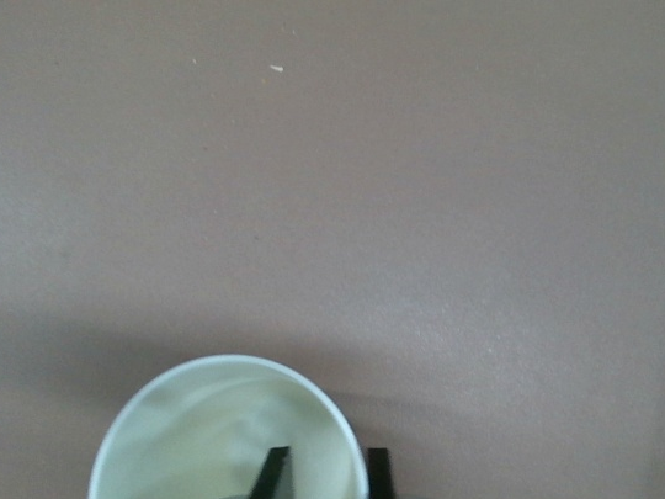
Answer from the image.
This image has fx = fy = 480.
<question>What about the cup seen at (186, 446), within 3.1 inches of the jaw tips? (yes/no)</question>
<answer>Yes</answer>
